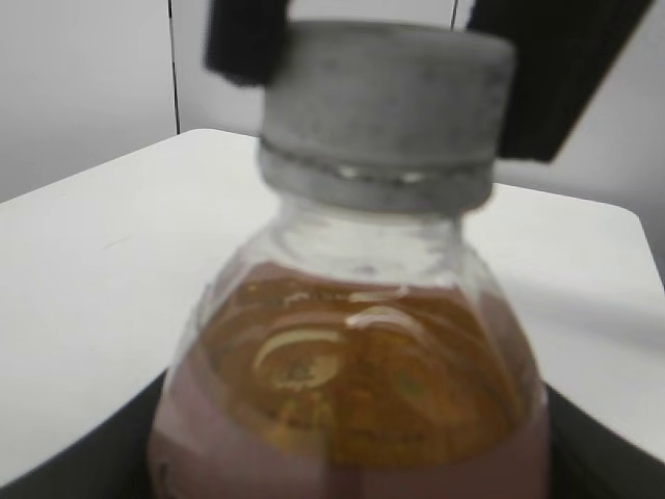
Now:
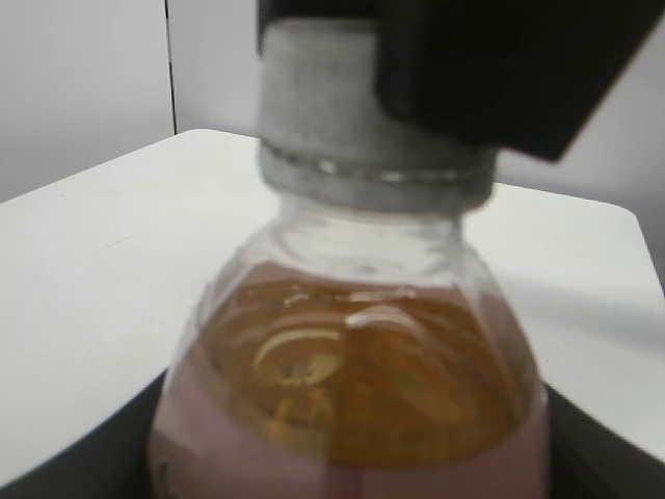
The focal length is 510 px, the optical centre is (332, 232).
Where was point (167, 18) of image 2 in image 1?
[171, 18]
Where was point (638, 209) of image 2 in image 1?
[638, 210]
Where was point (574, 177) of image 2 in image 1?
[572, 177]
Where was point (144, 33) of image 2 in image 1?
[147, 33]
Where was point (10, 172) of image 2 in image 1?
[12, 171]
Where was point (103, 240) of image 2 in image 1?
[103, 239]
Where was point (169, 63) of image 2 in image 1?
[172, 63]
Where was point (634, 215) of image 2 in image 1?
[636, 216]
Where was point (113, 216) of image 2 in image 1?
[114, 215]
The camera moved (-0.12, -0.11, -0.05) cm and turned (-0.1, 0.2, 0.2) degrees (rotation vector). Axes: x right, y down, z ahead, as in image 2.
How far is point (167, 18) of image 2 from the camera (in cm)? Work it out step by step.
Match in image 1: (171, 18)
Lens distortion: small
Without the rotation = (171, 18) rotated by (0.1, -0.2, -0.2) degrees = (168, 17)
Disparity in x = 168 - 167 = 1 px, too small to triangulate
Estimated depth ≈ 62.7 cm
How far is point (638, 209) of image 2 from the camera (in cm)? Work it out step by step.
Match in image 1: (638, 210)
Lens distortion: small
Without the rotation = (638, 210) rotated by (0.1, -0.2, -0.2) degrees = (636, 208)
Disparity in x = 636 - 638 = -2 px, too small to triangulate
Estimated depth ≈ 52.5 cm
